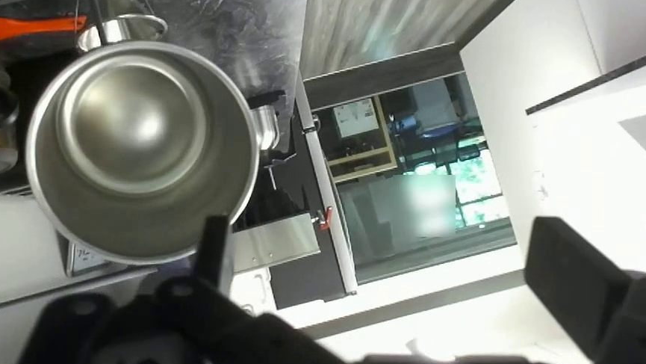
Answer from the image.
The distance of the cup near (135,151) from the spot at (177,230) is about 0.05 metres.
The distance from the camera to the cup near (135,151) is 0.27 metres.
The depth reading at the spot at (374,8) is 3.98 metres.
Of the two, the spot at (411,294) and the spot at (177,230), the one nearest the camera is the spot at (177,230).
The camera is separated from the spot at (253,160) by 0.24 metres.
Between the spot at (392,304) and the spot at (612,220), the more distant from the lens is the spot at (392,304).
